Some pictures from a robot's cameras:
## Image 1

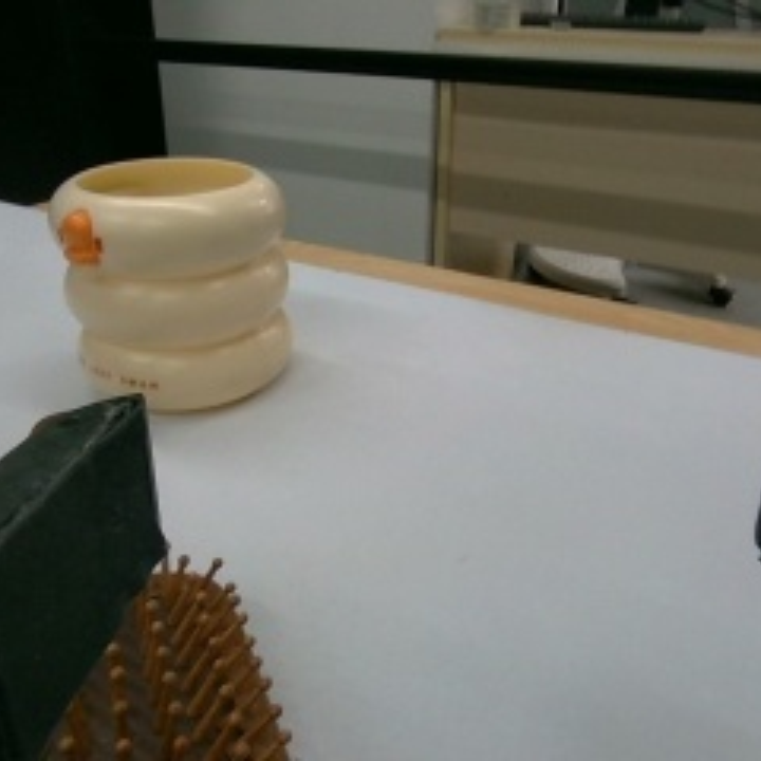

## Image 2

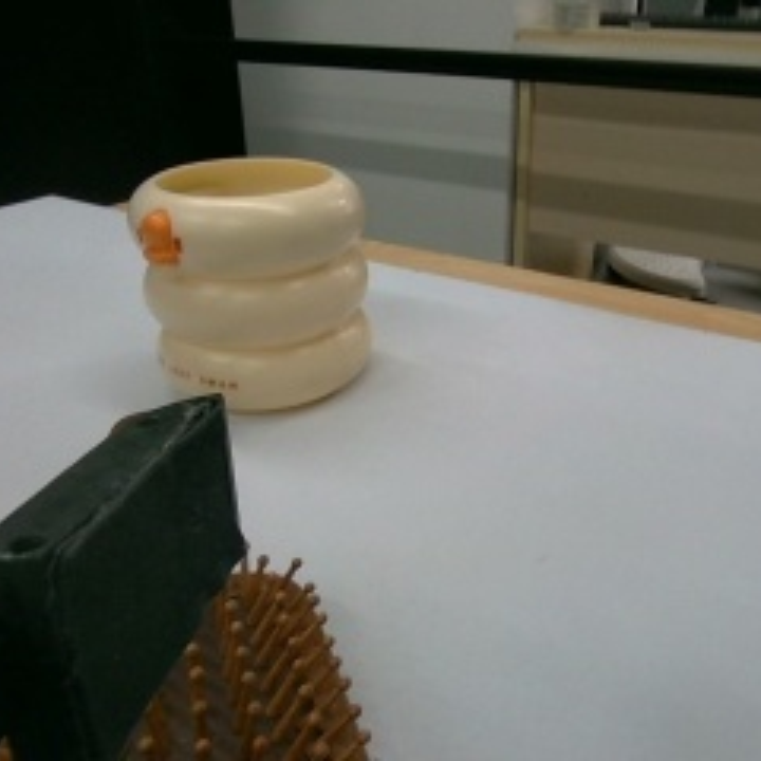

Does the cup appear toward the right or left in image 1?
Left.
